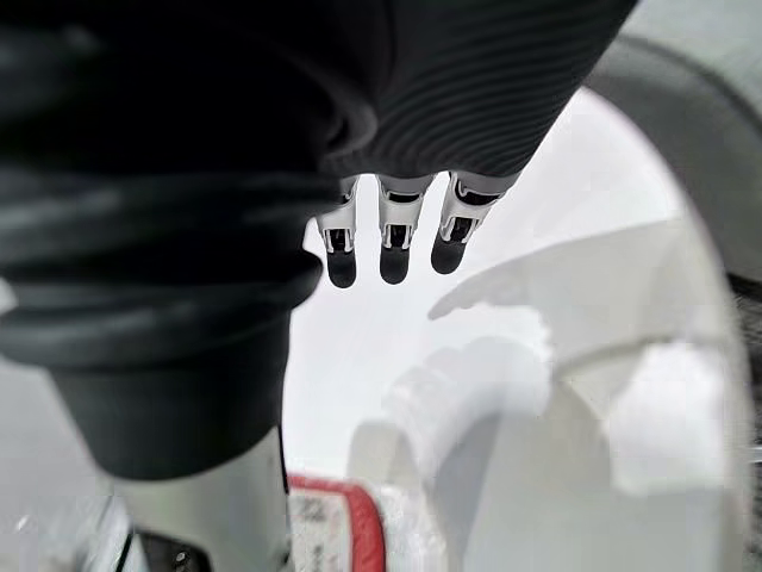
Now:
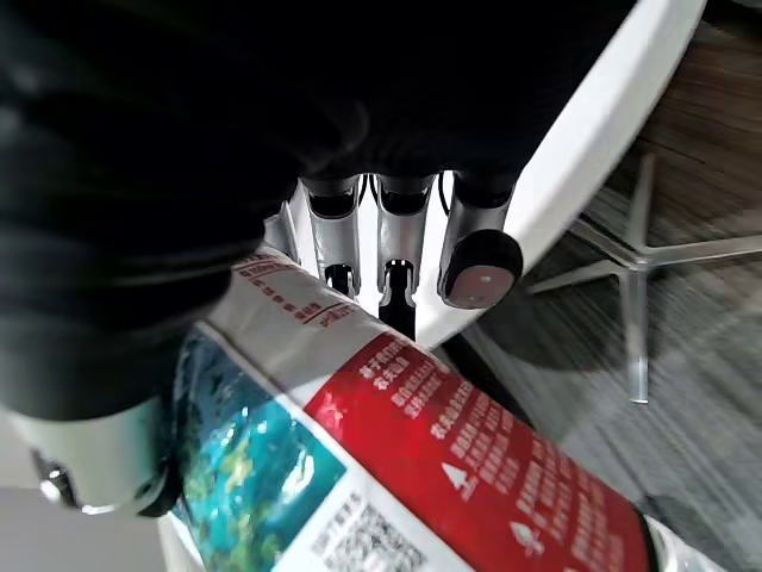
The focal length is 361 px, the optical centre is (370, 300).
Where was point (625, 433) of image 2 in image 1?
out of view
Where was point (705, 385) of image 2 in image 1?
out of view
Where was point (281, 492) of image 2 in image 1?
out of view
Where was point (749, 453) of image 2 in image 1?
out of view
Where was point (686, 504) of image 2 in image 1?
out of view
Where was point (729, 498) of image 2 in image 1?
out of view
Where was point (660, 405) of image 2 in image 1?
out of view
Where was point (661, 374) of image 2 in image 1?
out of view
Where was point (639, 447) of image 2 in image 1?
out of view
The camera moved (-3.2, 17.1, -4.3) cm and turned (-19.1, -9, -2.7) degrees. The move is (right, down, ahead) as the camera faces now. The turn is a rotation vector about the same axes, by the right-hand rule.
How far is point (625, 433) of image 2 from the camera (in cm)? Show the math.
Match in image 1: out of view, so can't triangulate
Depth by eye ≈ 59.8 cm
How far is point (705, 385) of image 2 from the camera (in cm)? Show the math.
Match in image 1: out of view, so can't triangulate
Depth by eye ≈ 52.6 cm
